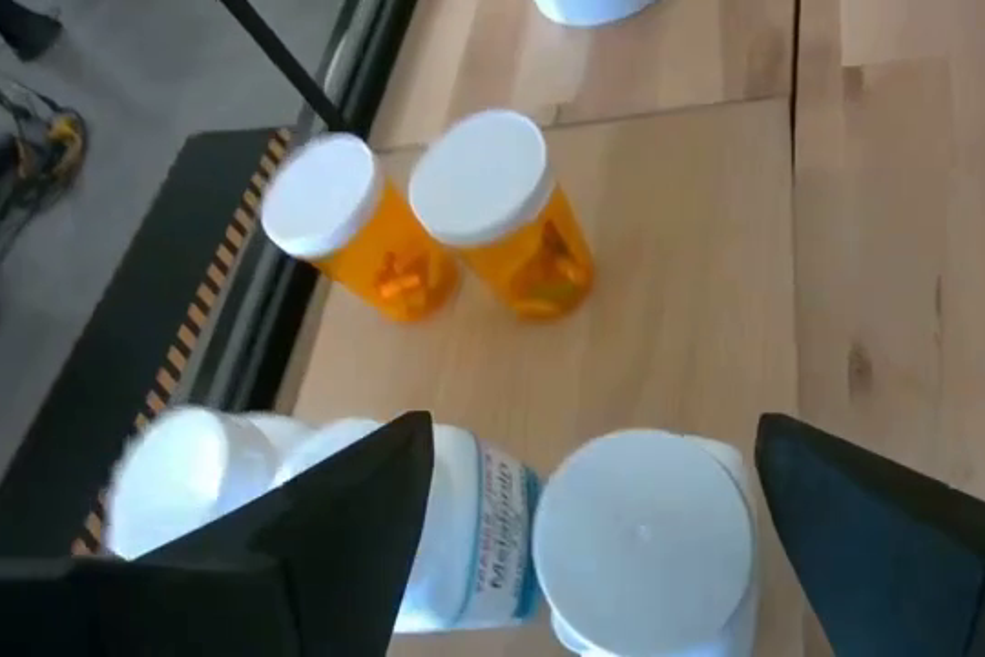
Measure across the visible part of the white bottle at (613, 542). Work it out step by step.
Actual span ≈ 3.8 cm
Edges: (535, 542), (754, 542)
Apparent span = 754 − 535 = 219 px
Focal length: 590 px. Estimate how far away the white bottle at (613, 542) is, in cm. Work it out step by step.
Distance = focal length × actual span ÷ apparent span = 590 × 3.8 ÷ 219 = 10.2 cm
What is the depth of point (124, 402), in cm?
164.5
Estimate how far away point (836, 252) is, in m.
0.245
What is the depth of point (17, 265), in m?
2.151
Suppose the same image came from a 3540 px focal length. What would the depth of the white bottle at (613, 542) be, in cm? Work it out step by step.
Distance = focal length × actual span ÷ apparent span = 3540 × 3.8 ÷ 219 = 61.4 cm
